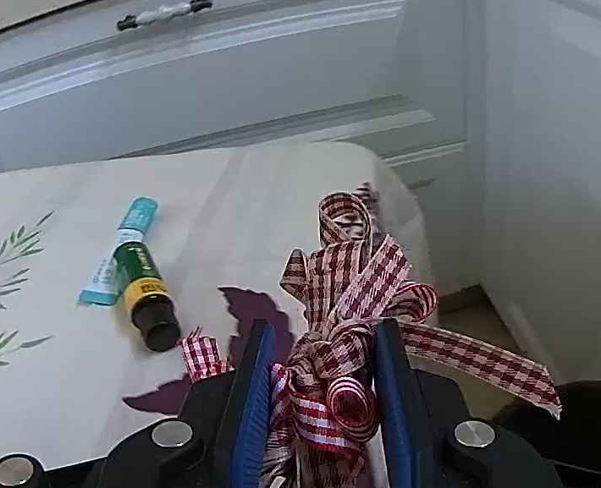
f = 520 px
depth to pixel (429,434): 3.1 in
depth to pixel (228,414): 3.4 in
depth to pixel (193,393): 3.7 in
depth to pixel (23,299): 11.5 in
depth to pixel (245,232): 12.3 in
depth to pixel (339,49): 25.5 in
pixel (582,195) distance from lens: 21.0 in
